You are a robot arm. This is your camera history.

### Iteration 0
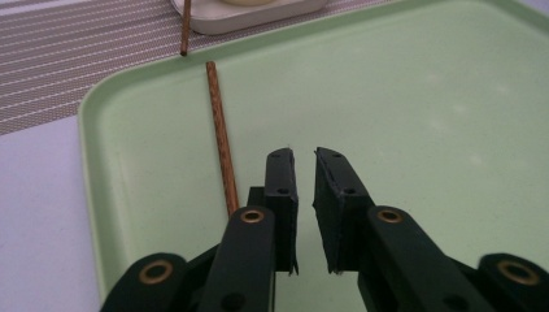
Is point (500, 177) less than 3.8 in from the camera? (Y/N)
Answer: N
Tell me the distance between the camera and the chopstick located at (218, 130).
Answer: In camera coordinates, the chopstick located at (218, 130) has a depth of 6.8 in.
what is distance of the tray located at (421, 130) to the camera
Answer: Measured from the camera, the tray located at (421, 130) is 7.1 in away.

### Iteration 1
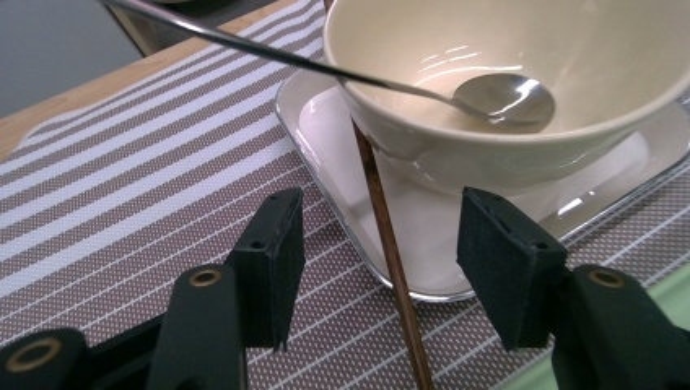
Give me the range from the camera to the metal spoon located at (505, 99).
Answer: From where the picture was taken, the metal spoon located at (505, 99) is about 6.7 in away.
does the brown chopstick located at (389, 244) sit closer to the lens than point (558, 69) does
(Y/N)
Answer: Y
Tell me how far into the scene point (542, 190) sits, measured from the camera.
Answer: Point (542, 190) lies at roughly 6.1 in from the camera.
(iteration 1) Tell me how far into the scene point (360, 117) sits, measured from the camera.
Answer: Point (360, 117) lies at roughly 4.8 in from the camera.
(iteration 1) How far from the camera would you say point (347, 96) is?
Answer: The range from the camera to point (347, 96) is 4.6 in.
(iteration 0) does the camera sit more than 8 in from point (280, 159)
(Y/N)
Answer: N
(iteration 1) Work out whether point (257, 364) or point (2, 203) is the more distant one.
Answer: In terms of distance to the camera, between point (257, 364) and point (2, 203) the larger belongs to point (2, 203).
